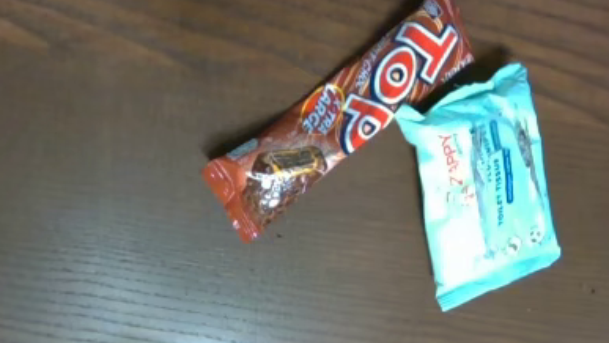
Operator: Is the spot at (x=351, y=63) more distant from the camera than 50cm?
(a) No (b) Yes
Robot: (a)
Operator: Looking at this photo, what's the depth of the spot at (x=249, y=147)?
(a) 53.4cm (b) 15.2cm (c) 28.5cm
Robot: (c)
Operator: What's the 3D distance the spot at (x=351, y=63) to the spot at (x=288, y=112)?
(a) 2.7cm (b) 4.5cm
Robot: (b)
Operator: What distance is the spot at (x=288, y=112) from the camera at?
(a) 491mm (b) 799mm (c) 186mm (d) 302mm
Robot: (d)
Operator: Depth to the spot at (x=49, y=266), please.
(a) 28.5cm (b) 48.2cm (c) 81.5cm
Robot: (a)
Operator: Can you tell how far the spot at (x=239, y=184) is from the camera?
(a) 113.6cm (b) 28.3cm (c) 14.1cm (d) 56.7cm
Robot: (b)
